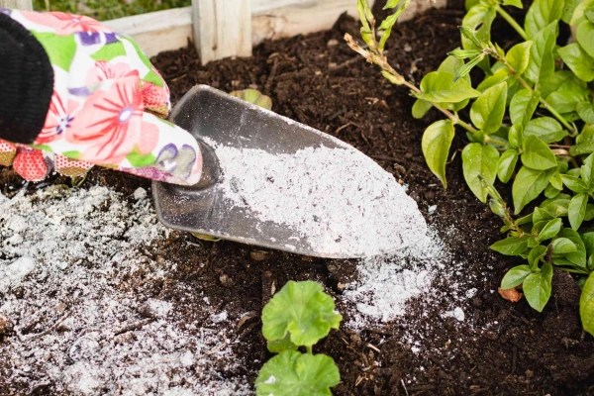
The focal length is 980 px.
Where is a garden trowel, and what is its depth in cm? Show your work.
Pixel: (210, 190)
Edge pixels: (210, 87), (259, 246)
Span in pixels = sqrt((259 - 210)^2 + (246 - 87)^2) = 166 px
Real span: about 9.5 cm
Depth = focal length * real span / span in pixels = 980 * 9.5 / 166 = 56.1 cm
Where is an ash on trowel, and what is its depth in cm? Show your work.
Pixel: (324, 198)
Edge pixels: (221, 166), (425, 230)
Span in pixels = sqrt((425 - 221)^2 + (230 - 166)^2) = 214 px
Real span: about 12.2 cm
Depth = focal length * real span / span in pixels = 980 * 12.2 / 214 = 55.9 cm
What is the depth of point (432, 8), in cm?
68.2
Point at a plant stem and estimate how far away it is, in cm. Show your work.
Pixel: (416, 89)
Edge pixels: (376, 56), (475, 133)
Span in pixels = sqrt((475 - 376)^2 + (133 - 56)^2) = 125 px
Real span: about 7.3 cm
Depth = focal length * real span / span in pixels = 980 * 7.3 / 125 = 57.2 cm
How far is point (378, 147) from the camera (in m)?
0.62
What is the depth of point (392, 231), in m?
0.55
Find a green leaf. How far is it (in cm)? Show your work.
Pixel: (300, 314)
Edge pixels: (262, 320), (334, 308)
Span in pixels = sqrt((334 - 262)^2 + (320 - 308)^2) = 73 px
Real span: about 3.7 cm
Depth = focal length * real span / span in pixels = 980 * 3.7 / 73 = 49.7 cm
